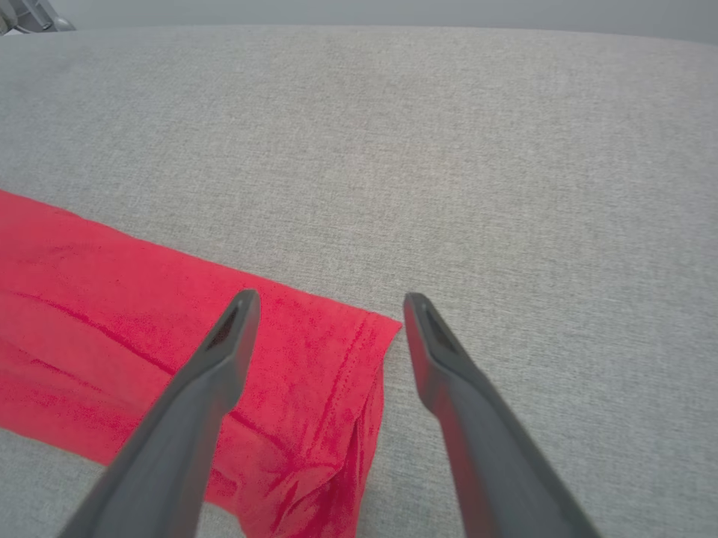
**What's the depth to the spot at [431, 203]? A rough figure will do.**
I'd estimate 23 cm.

**is the spot at [676, 180] closer than 50 cm to the camera
Return a boolean.**
true

**please estimate depth for the spot at [182, 415]
A rough figure will do.**
The depth is 7 cm.

**how far away is the spot at [396, 372] from the camera in this shot
A rough figure will do.**
19 cm or so.

**Judge whether the spot at [689, 123] lies more than 50 cm away from the camera. Return a boolean.**
false

